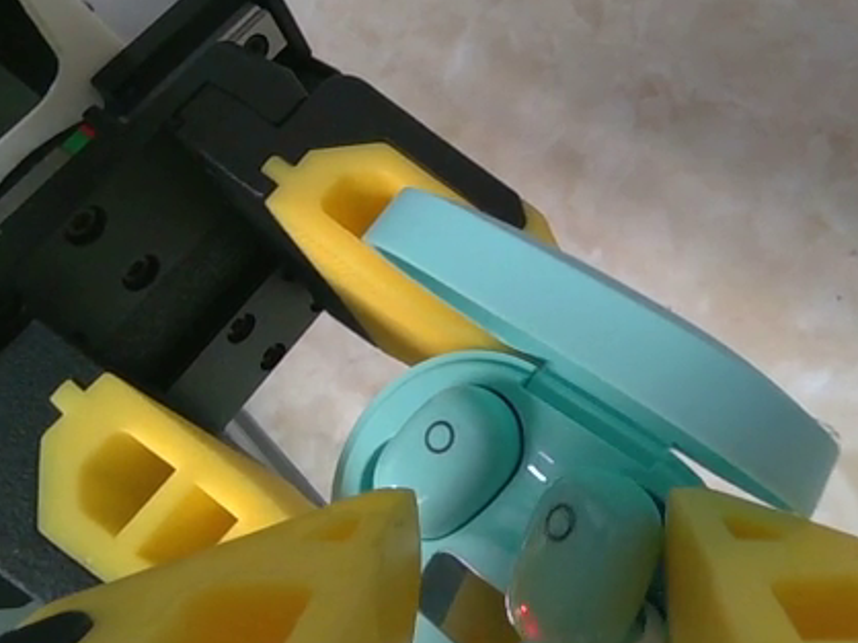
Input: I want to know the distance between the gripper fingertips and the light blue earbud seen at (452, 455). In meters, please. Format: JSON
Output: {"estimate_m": 0.016}
